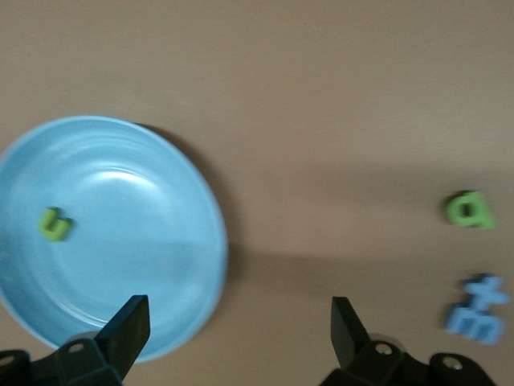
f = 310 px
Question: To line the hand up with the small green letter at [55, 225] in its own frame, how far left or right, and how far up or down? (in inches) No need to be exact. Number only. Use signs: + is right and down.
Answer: -6, -1

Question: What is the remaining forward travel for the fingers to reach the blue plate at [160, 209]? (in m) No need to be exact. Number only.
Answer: 0.09

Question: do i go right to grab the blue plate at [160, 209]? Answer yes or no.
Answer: No.

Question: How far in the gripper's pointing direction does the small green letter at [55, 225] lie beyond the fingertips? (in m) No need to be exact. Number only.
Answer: 0.10

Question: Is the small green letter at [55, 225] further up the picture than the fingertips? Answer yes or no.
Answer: Yes.

